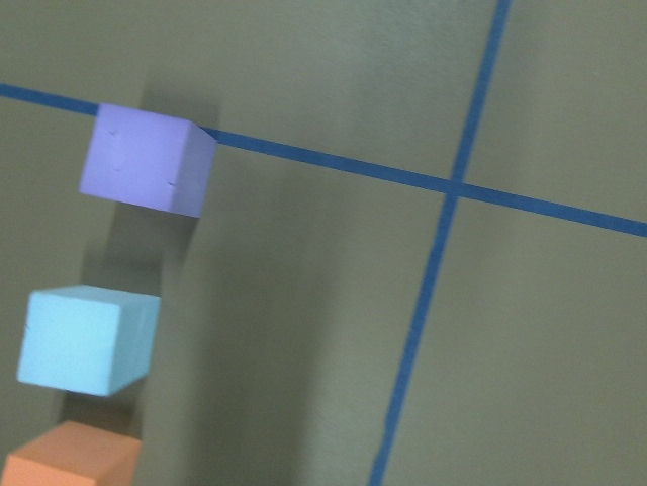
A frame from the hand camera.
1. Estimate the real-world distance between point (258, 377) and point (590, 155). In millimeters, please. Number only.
294
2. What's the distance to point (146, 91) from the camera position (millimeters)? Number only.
359
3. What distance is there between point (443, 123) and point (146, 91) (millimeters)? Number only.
227
